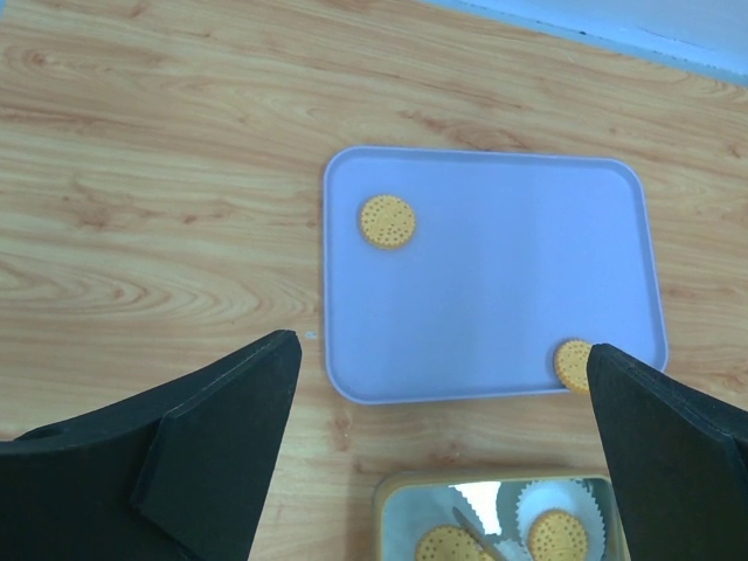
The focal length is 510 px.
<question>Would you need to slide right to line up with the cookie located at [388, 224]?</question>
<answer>no</answer>
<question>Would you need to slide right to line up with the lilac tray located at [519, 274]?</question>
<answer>yes</answer>
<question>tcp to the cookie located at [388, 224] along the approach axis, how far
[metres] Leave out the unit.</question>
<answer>0.238</answer>
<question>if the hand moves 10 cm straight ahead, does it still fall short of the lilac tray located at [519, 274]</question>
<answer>yes</answer>
